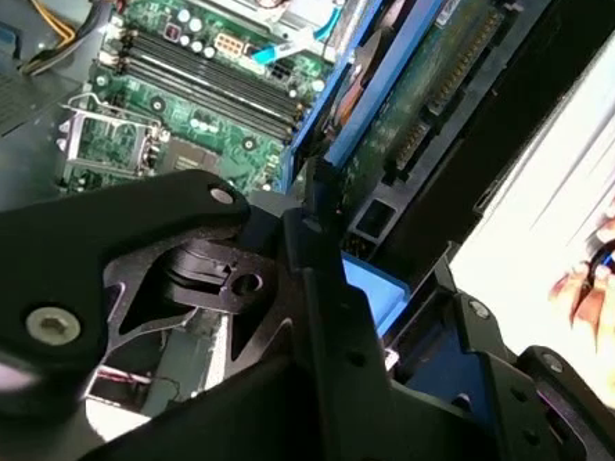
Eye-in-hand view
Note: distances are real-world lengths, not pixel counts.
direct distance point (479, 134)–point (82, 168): 0.391 metres
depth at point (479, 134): 0.120 metres
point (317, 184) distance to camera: 0.143 metres
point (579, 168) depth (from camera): 0.459 metres
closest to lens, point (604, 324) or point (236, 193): point (236, 193)
